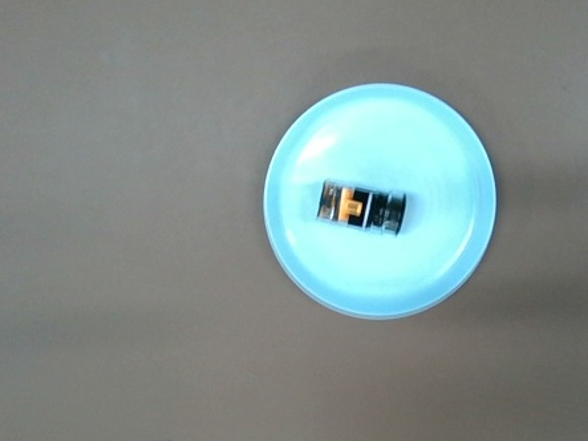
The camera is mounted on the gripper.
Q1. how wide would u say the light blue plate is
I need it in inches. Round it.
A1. My estimate is 7 in.

